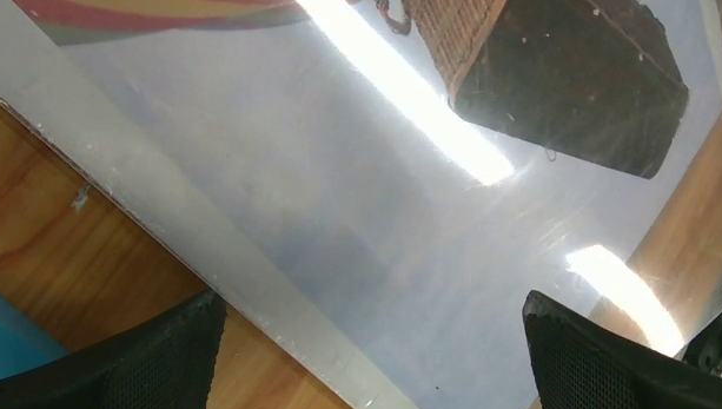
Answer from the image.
* **camera-to-spot at pixel (24, 321) distance:** 12 cm
* **farther from camera (the spot at pixel (53, 208) vs the spot at pixel (328, 364)):** the spot at pixel (328, 364)
* **distance from the spot at pixel (714, 81) to the spot at pixel (73, 342):** 36 cm
* **the spot at pixel (714, 81) z-depth:** 31 cm
* **the spot at pixel (328, 364) ↔ the spot at pixel (123, 145) distance:** 9 cm
* **distant one of the spot at pixel (544, 241), the spot at pixel (123, 145):** the spot at pixel (544, 241)
* **the spot at pixel (73, 342) camera range:** 13 cm
* **straight-line distance the spot at pixel (544, 241) to the spot at pixel (24, 321):** 20 cm
